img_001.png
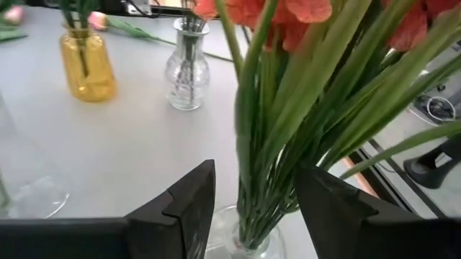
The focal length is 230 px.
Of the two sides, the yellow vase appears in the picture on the left.
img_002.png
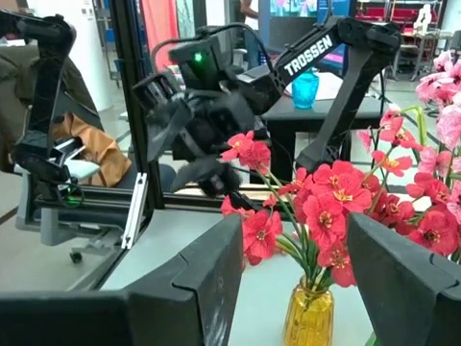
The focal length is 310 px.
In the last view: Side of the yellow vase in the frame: right.
